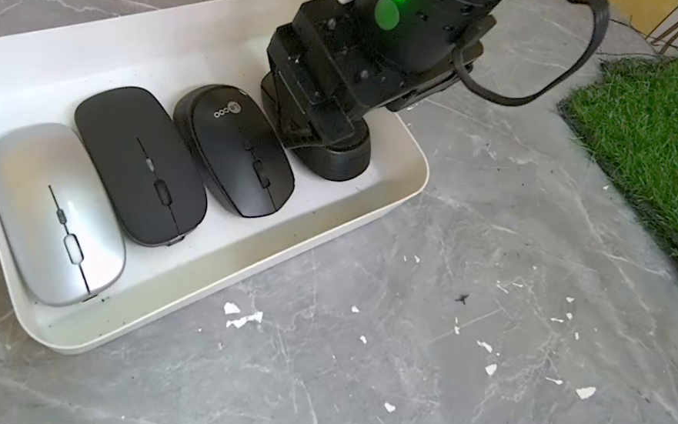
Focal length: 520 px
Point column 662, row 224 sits 50 cm from the camera.
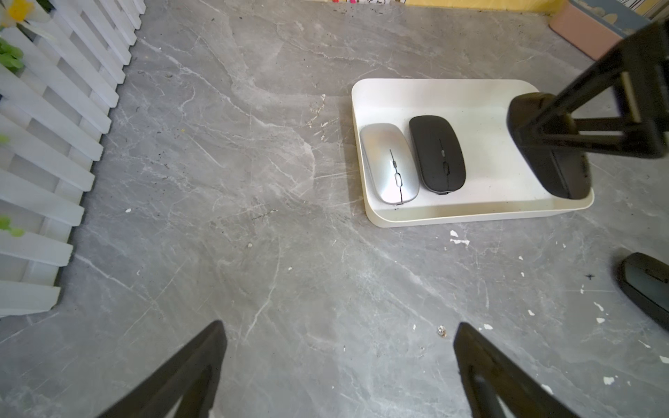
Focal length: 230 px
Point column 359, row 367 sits 22 cm from the camera.
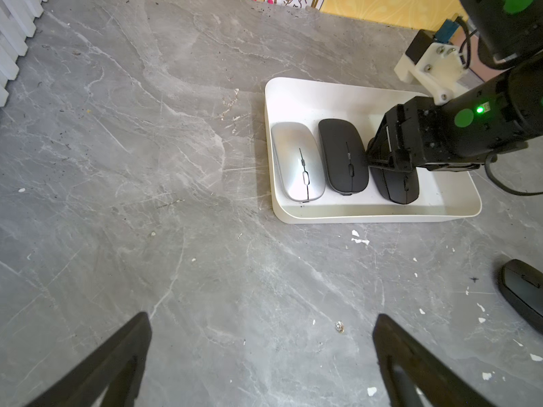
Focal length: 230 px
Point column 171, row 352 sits 20 cm from the camera.
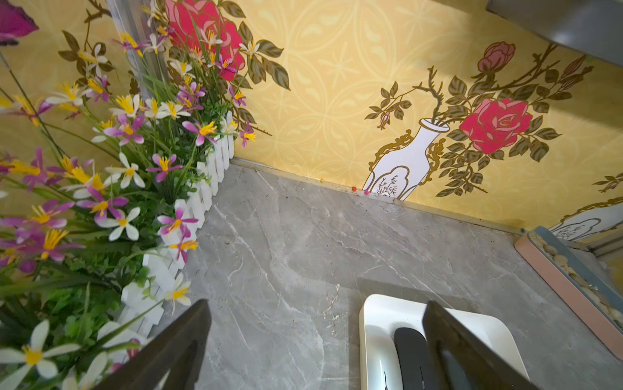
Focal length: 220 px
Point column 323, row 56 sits 38 cm from the camera.
